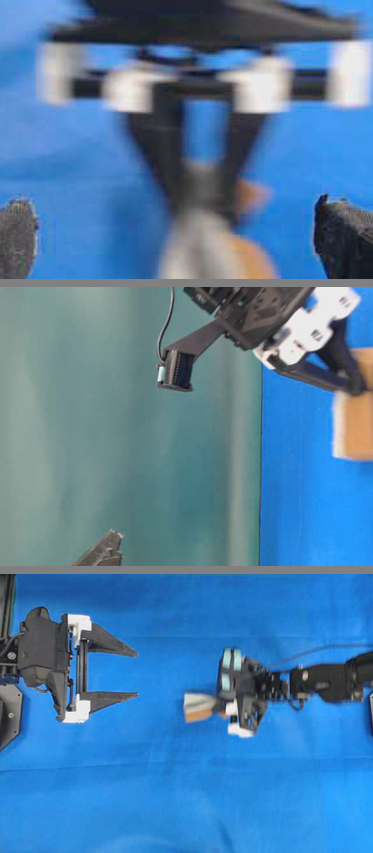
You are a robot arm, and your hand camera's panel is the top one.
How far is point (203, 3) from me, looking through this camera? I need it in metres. 0.292 metres.
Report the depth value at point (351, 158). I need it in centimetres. 44.0 centimetres.
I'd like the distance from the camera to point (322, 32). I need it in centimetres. 32.0 centimetres.
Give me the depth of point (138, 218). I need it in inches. 16.9 inches.
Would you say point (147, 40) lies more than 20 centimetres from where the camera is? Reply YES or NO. YES.
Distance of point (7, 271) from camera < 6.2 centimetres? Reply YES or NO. NO.
